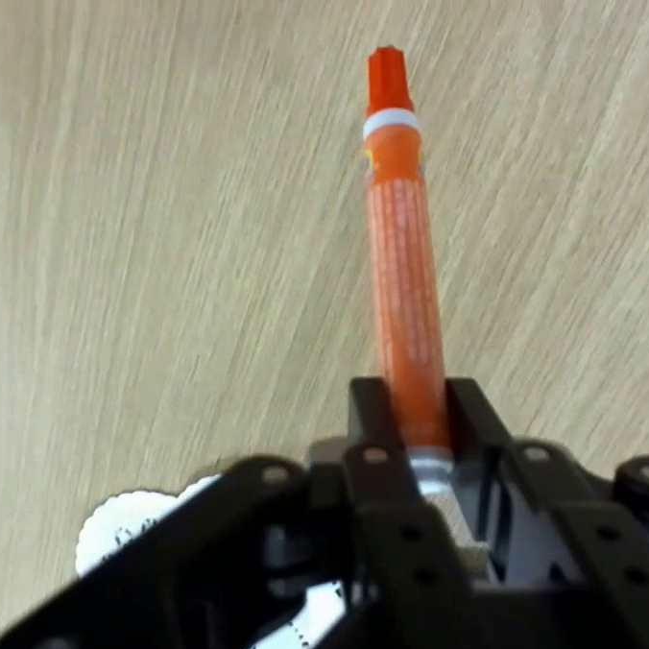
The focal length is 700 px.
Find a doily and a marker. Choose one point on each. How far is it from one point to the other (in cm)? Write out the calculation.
Doily: pixel (110, 517), depth ≈ 35.9 cm
Marker: pixel (403, 269), depth ≈ 16.4 cm
Gap in the image plane ≈ 15.7 cm
Depth gap = 35.9 - 16.4 = 19.5 cm
Straight-line distance = sqrt(gap in the image plane^2 + depth gap^2) = sqrt(15.7^2 + 19.5^2) = 25.0 cm
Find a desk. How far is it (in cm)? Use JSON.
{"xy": [97, 240], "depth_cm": 31.1}
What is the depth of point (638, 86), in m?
0.229
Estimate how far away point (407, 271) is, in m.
0.164
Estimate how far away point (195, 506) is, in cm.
11.1
